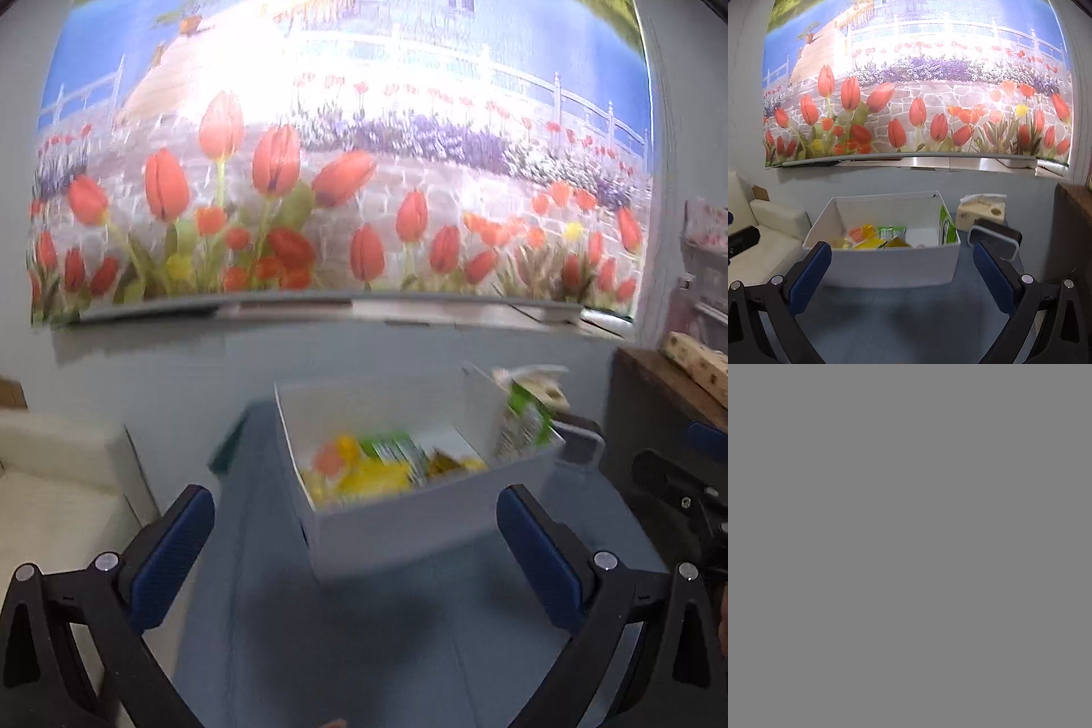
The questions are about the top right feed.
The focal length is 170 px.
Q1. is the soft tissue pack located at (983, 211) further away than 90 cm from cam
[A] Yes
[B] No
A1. B

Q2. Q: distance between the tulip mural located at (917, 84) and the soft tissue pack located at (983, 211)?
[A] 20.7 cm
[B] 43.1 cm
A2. B

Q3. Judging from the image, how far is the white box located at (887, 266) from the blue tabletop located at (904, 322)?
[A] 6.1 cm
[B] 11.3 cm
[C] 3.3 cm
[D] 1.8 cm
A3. B

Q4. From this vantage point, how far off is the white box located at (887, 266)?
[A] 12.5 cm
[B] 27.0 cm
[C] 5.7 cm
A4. B

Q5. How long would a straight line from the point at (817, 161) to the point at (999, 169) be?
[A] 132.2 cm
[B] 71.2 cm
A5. B

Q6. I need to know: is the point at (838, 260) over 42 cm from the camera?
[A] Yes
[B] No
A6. B

